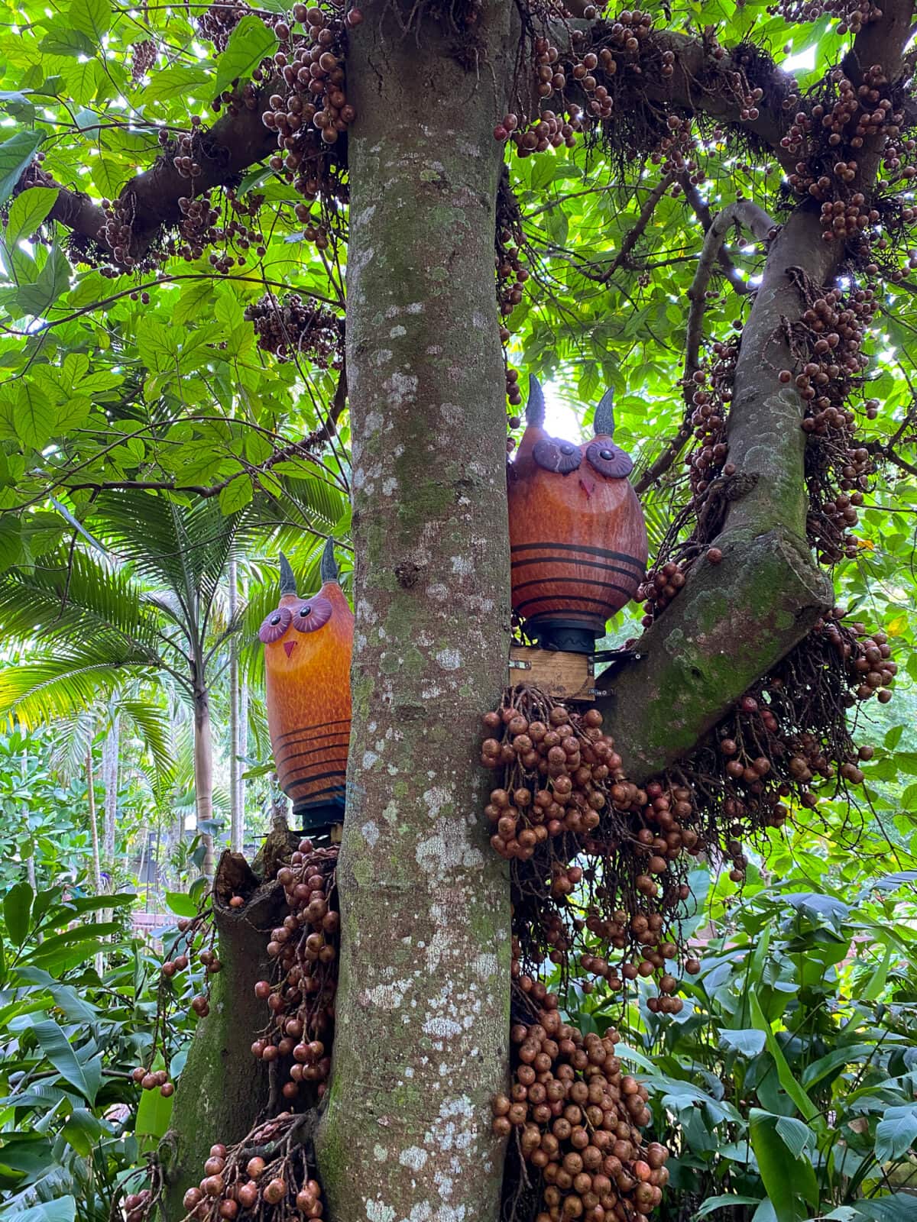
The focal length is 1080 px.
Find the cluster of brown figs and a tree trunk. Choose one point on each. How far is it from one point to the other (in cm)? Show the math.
Cluster of brown figs: at (587, 846), depth ≈ 123.7 cm
Tree trunk: at (225, 1048), depth ≈ 128.1 cm
Gap in the image plane ≈ 49.2 cm
Depth gap = 128.1 - 123.7 = 4.4 cm
Distance = sqrt(gap in the image plane^2 + depth gap^2) = sqrt(49.2^2 + 4.4^2) = 49.4 cm
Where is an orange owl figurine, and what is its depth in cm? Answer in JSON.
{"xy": [309, 693], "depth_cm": 152.4}
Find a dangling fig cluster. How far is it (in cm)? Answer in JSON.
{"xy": [303, 974], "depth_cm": 119.2}
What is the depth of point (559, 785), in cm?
114.2
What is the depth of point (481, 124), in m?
1.406
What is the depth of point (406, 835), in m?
1.143
